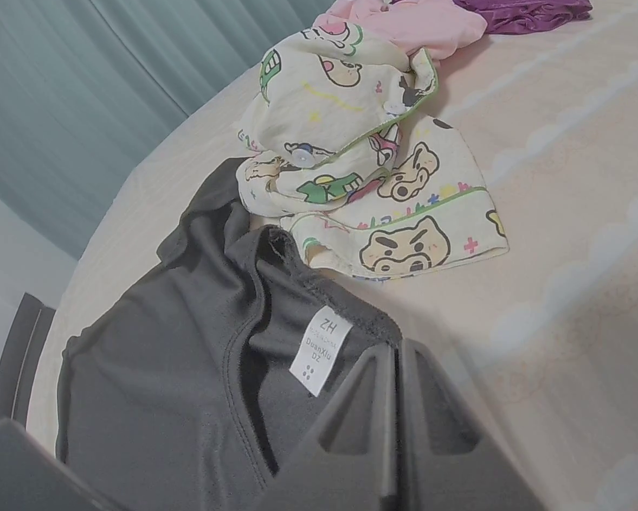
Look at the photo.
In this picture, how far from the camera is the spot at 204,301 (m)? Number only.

0.228

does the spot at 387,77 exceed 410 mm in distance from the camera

No

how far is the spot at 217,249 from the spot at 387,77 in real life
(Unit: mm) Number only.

192

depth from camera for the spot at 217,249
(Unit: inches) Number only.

9.3

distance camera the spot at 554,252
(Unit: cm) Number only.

10.0

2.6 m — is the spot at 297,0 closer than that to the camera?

Yes

